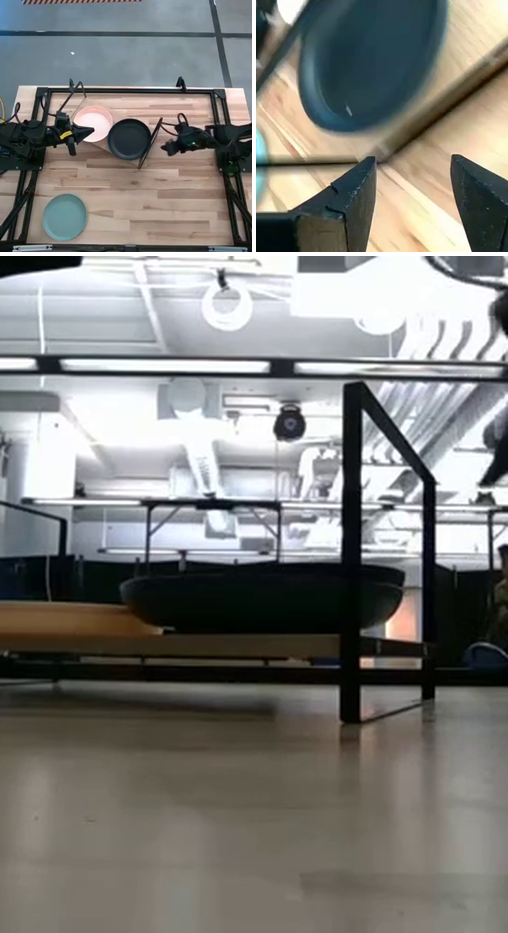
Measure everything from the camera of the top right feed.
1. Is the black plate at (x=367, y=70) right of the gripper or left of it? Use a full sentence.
Compared with the jaws, the black plate at (x=367, y=70) is off to the left.
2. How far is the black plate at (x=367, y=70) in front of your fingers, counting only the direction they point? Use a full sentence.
Measured along the approach axis, the fingertips are short of the black plate at (x=367, y=70) by 5.8 inches.
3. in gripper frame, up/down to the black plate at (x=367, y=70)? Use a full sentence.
In the gripper's frame, the black plate at (x=367, y=70) sits relative to its pointing line, up or down, at 1.1 inches up.
